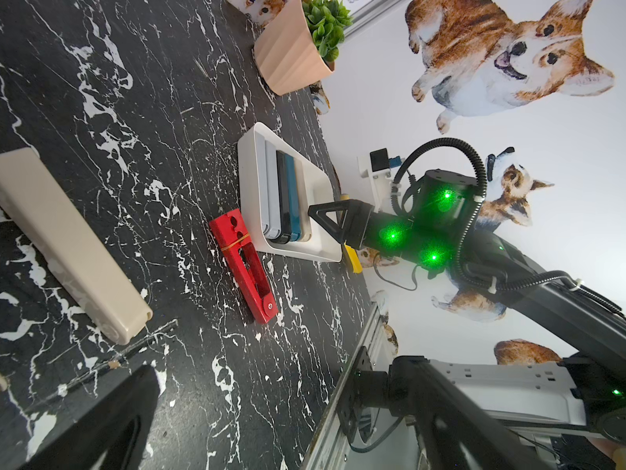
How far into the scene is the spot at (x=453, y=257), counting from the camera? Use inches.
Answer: 13.9 in
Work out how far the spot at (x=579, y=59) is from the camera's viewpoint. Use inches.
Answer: 22.8 in
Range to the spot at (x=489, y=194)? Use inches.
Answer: 27.2 in
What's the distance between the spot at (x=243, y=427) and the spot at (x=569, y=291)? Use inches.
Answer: 16.5 in
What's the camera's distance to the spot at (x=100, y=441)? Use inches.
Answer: 2.4 in
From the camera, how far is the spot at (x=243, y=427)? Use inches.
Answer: 11.6 in
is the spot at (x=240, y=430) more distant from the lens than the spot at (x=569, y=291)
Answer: nope
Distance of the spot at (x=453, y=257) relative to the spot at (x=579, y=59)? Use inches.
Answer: 21.7 in
